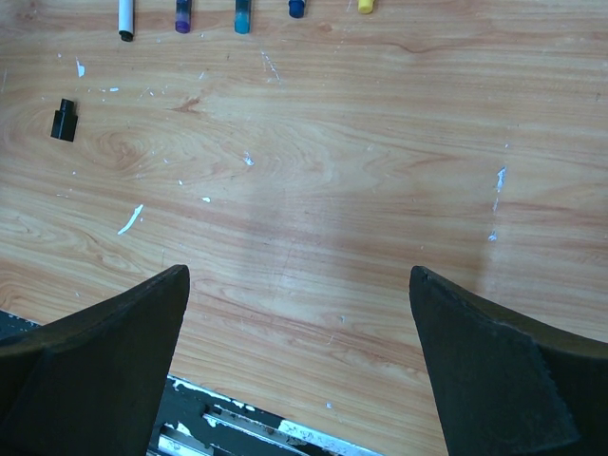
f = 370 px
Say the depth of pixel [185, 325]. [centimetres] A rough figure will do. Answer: 28 centimetres
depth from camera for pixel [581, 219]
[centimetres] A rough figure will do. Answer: 19 centimetres
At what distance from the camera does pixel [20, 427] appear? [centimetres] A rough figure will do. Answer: 6 centimetres
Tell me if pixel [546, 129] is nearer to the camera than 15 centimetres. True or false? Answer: False
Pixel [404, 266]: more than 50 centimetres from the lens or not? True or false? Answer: False
